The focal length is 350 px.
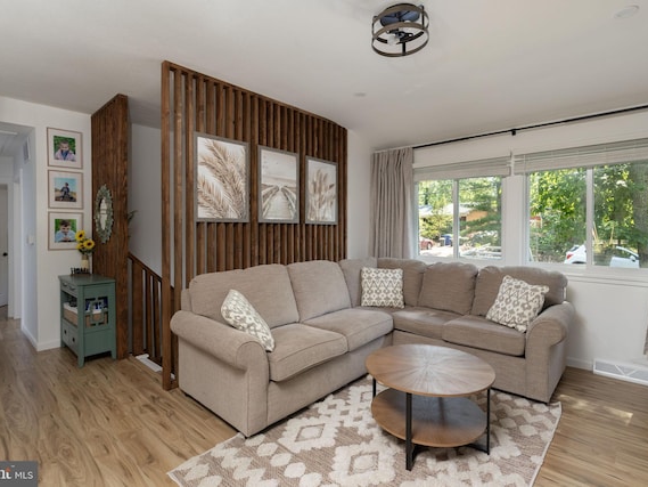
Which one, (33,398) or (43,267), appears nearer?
(33,398)

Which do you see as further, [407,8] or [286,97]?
[286,97]

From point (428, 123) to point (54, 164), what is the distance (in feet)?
13.1

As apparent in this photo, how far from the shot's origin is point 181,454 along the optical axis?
1.96m

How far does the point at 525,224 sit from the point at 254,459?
345 centimetres

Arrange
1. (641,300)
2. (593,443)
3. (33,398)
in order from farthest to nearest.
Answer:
(641,300)
(33,398)
(593,443)

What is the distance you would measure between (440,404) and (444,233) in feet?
8.50

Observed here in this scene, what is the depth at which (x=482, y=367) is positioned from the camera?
2087 millimetres

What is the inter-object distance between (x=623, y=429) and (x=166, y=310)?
129 inches

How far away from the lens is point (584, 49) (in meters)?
2.27

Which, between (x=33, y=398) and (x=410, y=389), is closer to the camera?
(x=410, y=389)

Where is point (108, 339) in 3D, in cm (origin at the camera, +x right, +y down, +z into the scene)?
(-209, 93, 339)

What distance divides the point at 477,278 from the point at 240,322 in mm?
2436

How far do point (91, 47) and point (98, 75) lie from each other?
0.52 m

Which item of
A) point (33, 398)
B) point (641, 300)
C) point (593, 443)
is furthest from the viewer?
point (641, 300)

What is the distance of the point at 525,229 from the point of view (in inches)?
148

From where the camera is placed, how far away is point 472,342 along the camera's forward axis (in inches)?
112

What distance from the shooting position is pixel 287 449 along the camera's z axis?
2.00 m

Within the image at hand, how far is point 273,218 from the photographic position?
344cm

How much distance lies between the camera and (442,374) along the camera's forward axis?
1985mm

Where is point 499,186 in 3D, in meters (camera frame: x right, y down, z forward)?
(1.98, -0.64, 3.93)

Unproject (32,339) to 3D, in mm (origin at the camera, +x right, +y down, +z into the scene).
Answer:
(-3206, 1052, 3831)

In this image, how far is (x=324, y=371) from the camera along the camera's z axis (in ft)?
8.44
